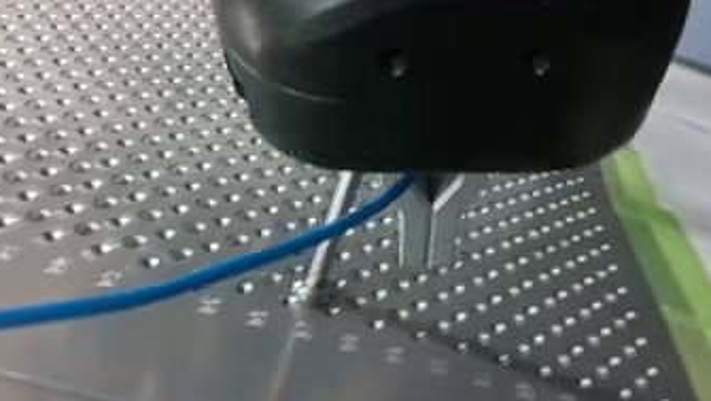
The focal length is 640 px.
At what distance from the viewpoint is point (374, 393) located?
25.2cm

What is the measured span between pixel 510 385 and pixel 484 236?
0.107 metres

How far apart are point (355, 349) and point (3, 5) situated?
32.2cm

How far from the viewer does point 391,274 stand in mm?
314

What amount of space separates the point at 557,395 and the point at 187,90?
0.273m

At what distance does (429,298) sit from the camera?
30.8 cm

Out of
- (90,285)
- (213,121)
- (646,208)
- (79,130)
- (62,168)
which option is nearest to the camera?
(90,285)

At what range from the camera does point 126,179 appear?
1.041ft

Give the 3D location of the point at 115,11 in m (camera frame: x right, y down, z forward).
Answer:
(-0.165, -0.130, 0.456)

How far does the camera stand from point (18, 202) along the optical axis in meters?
0.281

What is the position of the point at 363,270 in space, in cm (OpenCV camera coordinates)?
(0.4, 3.4, 31.1)

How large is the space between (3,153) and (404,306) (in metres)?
0.197

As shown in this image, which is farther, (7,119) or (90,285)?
(7,119)

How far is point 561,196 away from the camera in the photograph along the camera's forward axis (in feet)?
1.415

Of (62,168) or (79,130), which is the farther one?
(79,130)

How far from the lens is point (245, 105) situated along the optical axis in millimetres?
404

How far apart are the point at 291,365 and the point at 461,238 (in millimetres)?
141

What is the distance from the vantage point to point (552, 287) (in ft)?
1.128

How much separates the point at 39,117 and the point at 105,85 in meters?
0.053

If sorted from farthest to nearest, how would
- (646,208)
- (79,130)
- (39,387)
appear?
1. (646,208)
2. (79,130)
3. (39,387)

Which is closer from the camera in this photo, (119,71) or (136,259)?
(136,259)

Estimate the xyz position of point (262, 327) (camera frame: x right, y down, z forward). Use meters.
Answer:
(-0.038, 0.052, 0.263)

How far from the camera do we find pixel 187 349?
0.800 feet
